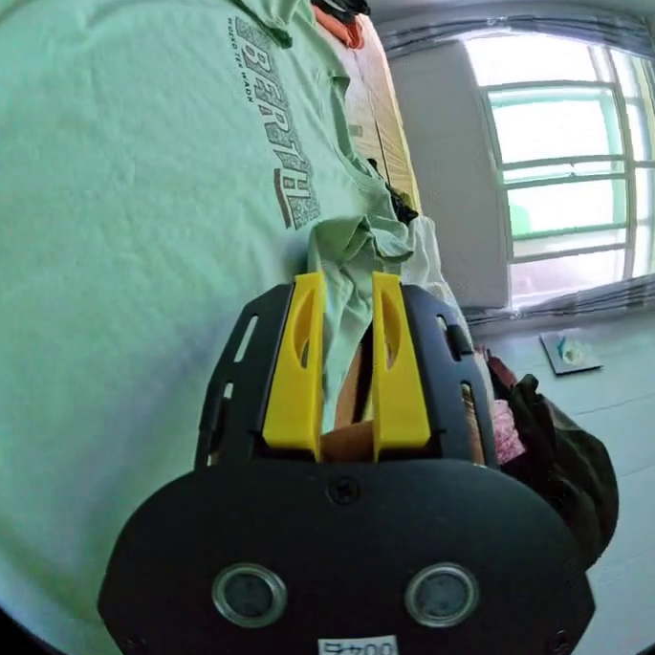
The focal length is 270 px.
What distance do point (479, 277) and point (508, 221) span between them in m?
0.56

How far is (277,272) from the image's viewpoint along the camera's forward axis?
21.2 centimetres

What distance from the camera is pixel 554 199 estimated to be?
160.9 cm

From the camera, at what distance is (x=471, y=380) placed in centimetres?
7.2

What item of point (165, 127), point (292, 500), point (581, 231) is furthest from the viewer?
point (581, 231)

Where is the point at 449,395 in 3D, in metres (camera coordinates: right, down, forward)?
(0.034, 0.020, 0.069)

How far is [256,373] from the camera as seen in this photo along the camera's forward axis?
0.08 meters

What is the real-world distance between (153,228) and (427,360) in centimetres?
14.3

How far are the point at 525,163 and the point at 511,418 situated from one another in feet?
7.19

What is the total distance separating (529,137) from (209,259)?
259.2cm

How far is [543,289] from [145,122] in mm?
2934

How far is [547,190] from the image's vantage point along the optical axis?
62.74 inches

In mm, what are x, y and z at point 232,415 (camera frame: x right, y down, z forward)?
(-26, 25, 70)

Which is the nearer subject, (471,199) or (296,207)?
(296,207)

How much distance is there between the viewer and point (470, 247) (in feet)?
6.51

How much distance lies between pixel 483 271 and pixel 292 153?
2327mm

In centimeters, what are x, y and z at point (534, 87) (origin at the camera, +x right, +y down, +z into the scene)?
(162.4, -184.8, 111.2)

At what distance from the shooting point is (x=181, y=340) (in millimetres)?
135

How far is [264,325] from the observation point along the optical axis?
0.302 ft

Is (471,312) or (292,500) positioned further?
(471,312)

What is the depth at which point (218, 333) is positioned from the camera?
0.16 metres

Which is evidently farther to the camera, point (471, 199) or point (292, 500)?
point (471, 199)

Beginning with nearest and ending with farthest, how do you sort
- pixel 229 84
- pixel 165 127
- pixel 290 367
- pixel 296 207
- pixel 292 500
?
pixel 292 500, pixel 290 367, pixel 165 127, pixel 229 84, pixel 296 207
